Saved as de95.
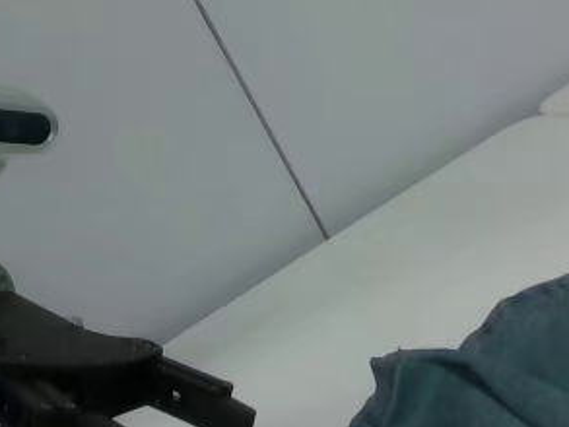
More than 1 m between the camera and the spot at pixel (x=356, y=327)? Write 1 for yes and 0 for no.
0

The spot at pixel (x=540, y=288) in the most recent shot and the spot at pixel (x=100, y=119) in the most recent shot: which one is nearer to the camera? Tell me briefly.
The nearer one is the spot at pixel (x=540, y=288) in the most recent shot.

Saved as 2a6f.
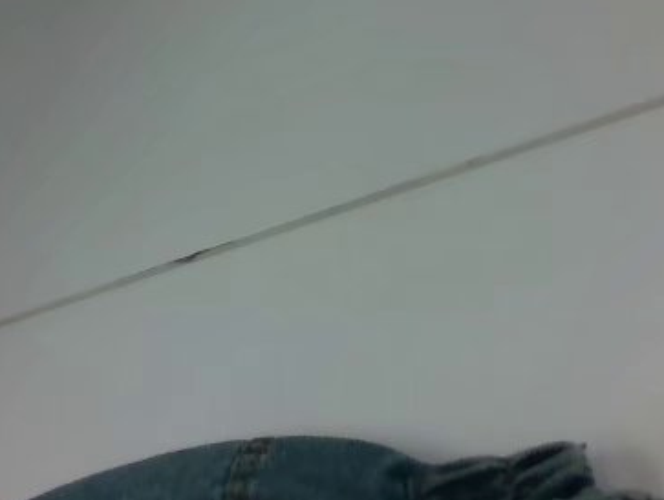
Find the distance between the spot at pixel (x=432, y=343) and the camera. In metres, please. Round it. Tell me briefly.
Approximately 0.33 m.

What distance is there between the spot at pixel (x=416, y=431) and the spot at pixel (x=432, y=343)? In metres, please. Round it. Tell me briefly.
Close to 0.03 m.

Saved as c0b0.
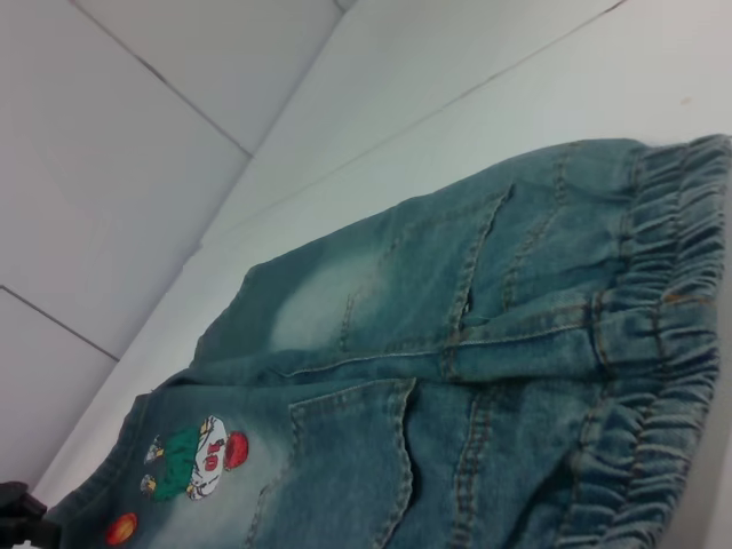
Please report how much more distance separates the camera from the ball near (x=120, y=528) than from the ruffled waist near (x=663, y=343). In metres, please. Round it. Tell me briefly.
By about 0.30 m.

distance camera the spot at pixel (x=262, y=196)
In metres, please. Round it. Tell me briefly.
0.92 m or so.

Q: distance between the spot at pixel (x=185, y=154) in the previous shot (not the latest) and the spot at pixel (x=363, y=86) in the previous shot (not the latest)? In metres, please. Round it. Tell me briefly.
Approximately 0.09 m.

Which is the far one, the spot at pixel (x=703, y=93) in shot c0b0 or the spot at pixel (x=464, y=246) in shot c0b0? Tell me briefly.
It would be the spot at pixel (x=464, y=246) in shot c0b0.

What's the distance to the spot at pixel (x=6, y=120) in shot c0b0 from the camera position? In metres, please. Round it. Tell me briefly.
Its depth is about 0.91 m.

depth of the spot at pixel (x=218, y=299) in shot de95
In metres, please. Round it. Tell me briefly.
Roughly 0.96 m from the viewpoint.

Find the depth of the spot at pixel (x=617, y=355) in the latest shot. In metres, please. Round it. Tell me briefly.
Somewhere near 0.27 m.

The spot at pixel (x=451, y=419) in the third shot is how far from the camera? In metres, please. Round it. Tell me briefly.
Approximately 0.32 m.

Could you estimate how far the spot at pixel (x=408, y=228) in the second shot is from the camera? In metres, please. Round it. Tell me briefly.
It's about 0.37 m away.

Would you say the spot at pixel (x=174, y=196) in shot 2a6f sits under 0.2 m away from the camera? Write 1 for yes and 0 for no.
0

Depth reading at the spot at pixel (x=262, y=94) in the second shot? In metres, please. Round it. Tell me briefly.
The spot at pixel (x=262, y=94) in the second shot sits about 0.48 m away.

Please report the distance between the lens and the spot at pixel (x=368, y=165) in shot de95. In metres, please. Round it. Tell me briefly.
The camera is 0.98 m from the spot at pixel (x=368, y=165) in shot de95.

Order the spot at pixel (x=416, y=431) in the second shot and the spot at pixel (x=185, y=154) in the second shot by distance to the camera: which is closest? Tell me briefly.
Should be the spot at pixel (x=416, y=431) in the second shot.

